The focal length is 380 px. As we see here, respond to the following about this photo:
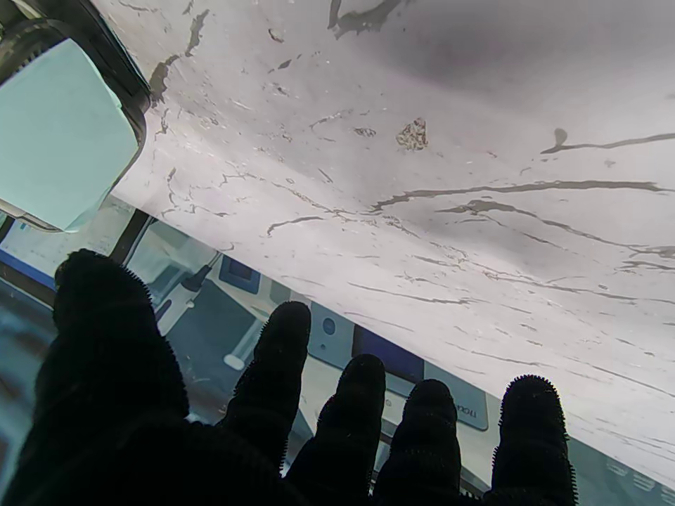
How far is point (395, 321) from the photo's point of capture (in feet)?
1.18

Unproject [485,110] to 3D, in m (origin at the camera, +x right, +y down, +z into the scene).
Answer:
(0.037, -0.035, 0.098)

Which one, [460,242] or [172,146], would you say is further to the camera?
[172,146]

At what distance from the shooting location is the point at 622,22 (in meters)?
0.07

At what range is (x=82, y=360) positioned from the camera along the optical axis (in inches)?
2.50

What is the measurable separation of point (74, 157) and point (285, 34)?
0.352ft

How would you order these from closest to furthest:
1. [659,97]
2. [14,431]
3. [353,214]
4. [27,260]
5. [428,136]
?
[659,97]
[428,136]
[353,214]
[14,431]
[27,260]

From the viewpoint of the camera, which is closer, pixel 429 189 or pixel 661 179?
pixel 661 179

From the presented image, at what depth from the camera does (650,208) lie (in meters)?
0.10

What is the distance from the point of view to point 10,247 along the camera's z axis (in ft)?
2.64

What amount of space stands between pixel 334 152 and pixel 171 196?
0.29 metres

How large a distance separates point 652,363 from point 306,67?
189 millimetres

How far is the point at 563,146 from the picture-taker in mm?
95

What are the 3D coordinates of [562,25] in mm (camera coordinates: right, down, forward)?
(41, -42, 72)

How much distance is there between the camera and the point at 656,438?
0.26 meters

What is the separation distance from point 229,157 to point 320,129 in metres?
0.09

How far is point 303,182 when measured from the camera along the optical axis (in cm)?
19.2

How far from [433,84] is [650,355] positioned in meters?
0.15

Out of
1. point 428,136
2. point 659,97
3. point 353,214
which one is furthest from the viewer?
point 353,214

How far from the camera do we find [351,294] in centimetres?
35.3

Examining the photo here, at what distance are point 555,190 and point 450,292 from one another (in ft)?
0.40

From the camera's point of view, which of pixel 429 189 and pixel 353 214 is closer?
pixel 429 189

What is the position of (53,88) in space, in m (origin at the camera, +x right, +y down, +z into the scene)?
(-0.103, -0.059, 0.137)
